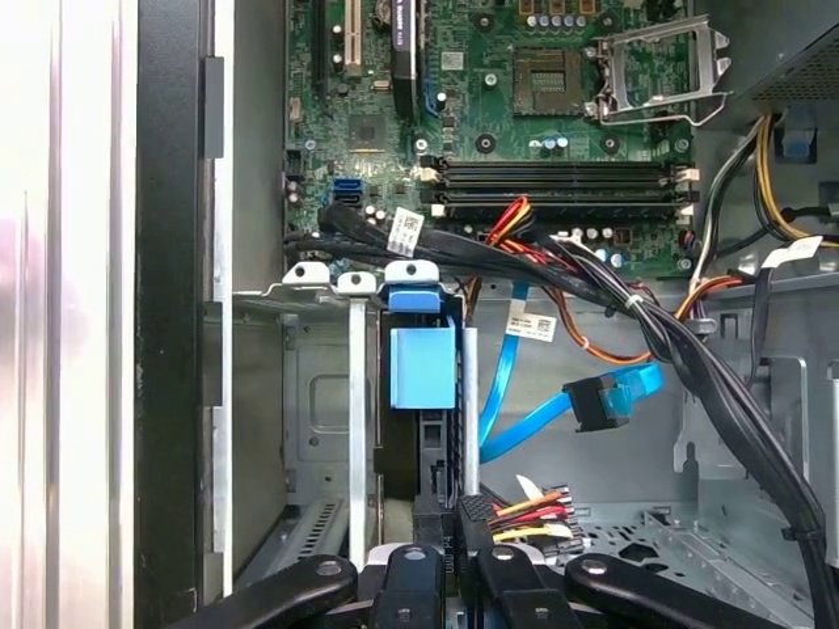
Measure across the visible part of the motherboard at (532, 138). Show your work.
Physical span: about 24.5 cm
Edges: (286, 138), (691, 138)
Span in pixels = 691 - 286 = 405 px
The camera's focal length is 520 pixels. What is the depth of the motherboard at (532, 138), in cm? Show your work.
Distance from the camera = focal length * physical span / span in pixels = 520 * 24.5 / 405 = 31.5 cm
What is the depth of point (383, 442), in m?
0.173
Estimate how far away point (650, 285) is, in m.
0.314
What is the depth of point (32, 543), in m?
0.326
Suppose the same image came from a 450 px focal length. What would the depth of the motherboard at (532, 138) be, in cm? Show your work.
Distance from the camera = focal length * physical span / span in pixels = 450 * 24.5 / 405 = 27.2 cm
